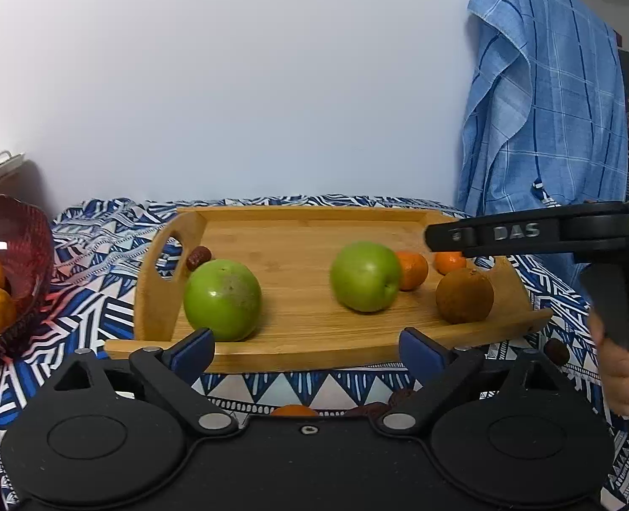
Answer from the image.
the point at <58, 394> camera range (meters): 0.054
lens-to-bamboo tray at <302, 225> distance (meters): 0.400
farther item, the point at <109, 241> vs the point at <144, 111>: point at <144, 111>
